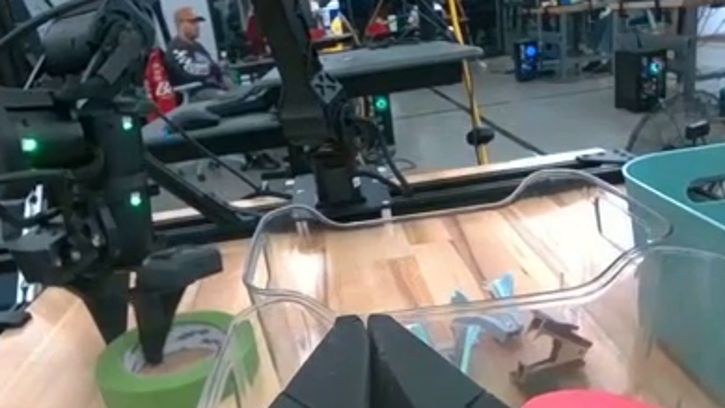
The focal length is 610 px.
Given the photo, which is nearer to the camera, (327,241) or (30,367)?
(30,367)

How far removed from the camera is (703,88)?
4.34 metres

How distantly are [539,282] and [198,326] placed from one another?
0.30m

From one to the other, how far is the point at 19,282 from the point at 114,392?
0.36 m

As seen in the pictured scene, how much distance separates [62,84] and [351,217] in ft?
1.29

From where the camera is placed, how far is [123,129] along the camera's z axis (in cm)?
44.2

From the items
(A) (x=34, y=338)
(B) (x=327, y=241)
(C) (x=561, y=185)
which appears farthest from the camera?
(C) (x=561, y=185)

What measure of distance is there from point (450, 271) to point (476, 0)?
485.2cm

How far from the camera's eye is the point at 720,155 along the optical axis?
0.45 m

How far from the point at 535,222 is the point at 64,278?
0.48 metres

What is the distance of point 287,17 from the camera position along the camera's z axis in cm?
65.0

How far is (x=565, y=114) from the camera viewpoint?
4273 mm

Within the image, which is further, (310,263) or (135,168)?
(310,263)

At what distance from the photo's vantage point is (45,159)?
394mm

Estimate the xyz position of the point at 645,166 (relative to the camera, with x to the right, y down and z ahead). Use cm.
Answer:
(19.9, -2.5, 44.6)

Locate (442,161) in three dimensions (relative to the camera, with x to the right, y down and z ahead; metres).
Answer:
(0.407, -0.217, 3.214)

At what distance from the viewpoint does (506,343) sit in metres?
0.39

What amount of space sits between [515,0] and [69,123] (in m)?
5.08

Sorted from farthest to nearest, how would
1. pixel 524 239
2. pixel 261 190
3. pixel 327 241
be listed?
pixel 261 190 → pixel 327 241 → pixel 524 239

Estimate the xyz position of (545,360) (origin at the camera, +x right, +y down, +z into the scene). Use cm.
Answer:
(11.7, 10.1, 39.6)

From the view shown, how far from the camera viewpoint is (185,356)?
46.0 centimetres

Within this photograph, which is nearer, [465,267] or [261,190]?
[465,267]

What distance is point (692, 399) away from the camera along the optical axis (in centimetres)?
36.7
